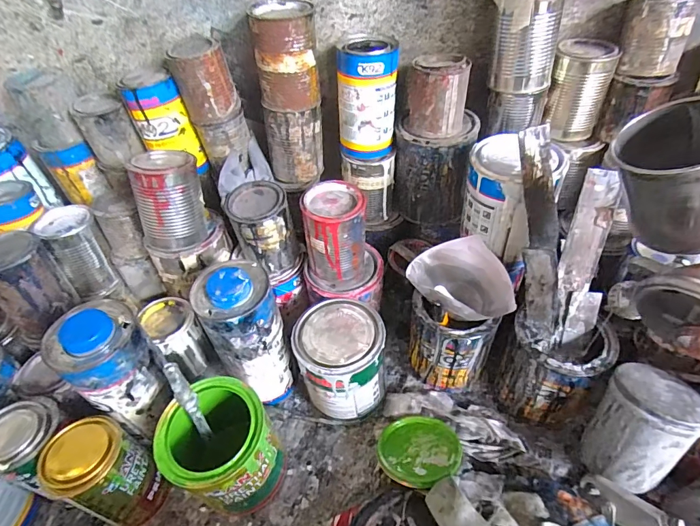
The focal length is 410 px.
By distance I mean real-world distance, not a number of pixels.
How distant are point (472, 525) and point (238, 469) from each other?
0.214m

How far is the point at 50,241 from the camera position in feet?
1.662

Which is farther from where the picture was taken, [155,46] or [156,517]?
[155,46]

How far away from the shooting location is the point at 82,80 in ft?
1.797

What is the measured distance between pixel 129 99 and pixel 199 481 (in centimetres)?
43.9

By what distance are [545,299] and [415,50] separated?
35.1cm

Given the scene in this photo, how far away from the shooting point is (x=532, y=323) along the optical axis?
0.456 metres

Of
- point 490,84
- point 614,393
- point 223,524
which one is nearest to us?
point 614,393

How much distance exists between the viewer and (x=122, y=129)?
52.9 centimetres

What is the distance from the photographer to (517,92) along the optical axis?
1.644 feet

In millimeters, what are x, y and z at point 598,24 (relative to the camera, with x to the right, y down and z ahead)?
(309, -297, 505)

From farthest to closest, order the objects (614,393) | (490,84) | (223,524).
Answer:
(490,84) > (223,524) > (614,393)

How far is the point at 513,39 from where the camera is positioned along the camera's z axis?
0.467m

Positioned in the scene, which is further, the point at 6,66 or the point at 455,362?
the point at 6,66

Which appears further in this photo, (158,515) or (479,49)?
(479,49)

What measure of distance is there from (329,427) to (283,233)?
0.836ft

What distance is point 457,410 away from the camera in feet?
1.679

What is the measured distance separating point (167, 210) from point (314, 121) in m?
0.213

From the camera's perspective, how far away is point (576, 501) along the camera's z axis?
0.402 m

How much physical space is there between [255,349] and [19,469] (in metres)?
0.244

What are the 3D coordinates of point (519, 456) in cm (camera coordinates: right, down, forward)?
(19.3, 22.0, 46.1)

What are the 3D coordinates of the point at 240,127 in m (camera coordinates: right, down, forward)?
(-0.147, -0.181, 0.542)

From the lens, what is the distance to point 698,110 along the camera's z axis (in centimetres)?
30.1
